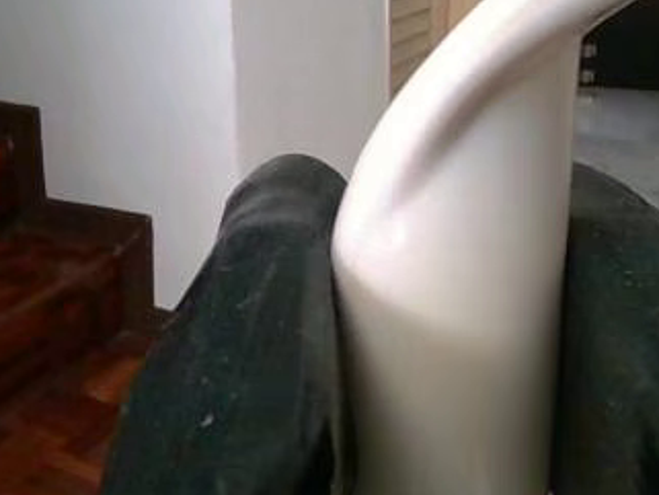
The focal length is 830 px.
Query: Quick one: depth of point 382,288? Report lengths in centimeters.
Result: 6.6 centimeters
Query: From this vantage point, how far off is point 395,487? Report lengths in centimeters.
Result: 7.4 centimeters
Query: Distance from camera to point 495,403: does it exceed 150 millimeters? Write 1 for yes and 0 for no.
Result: 0
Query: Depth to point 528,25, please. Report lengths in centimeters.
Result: 6.0 centimeters
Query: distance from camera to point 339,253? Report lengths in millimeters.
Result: 67 millimeters
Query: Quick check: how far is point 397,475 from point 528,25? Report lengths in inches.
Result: 1.5 inches
